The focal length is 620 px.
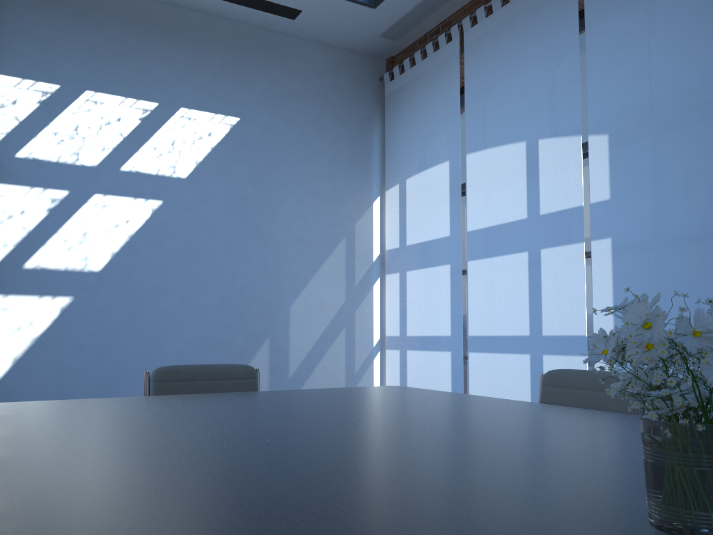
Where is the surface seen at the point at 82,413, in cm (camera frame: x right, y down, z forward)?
(-87, 39, 196)

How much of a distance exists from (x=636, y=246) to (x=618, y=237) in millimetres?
148

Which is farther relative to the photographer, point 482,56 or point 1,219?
point 482,56

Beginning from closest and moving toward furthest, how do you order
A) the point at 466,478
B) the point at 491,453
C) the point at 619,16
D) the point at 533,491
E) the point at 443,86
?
the point at 533,491
the point at 466,478
the point at 491,453
the point at 619,16
the point at 443,86

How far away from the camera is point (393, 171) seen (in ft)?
20.4

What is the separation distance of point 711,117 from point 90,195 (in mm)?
4441

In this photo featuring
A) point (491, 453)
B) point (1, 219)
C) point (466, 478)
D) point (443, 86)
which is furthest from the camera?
point (443, 86)

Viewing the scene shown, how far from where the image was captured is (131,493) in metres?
0.96

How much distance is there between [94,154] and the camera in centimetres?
507

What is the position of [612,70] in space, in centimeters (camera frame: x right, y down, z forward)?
(165, -142, 397)

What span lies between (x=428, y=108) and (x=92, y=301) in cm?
341

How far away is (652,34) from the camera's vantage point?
147 inches

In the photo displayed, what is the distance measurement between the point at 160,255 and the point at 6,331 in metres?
1.30

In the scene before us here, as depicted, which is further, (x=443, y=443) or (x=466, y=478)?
(x=443, y=443)

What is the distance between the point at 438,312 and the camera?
5.48 meters

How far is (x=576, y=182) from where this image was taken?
4.19 m

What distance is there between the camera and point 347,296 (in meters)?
6.16

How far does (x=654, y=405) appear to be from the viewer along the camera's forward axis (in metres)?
0.87

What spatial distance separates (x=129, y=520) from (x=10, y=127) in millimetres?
4889

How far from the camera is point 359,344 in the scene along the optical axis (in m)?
6.19

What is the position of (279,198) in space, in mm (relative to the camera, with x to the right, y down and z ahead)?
(-731, -892, 5861)

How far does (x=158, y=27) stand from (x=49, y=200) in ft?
5.95

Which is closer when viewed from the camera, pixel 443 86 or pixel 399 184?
pixel 443 86
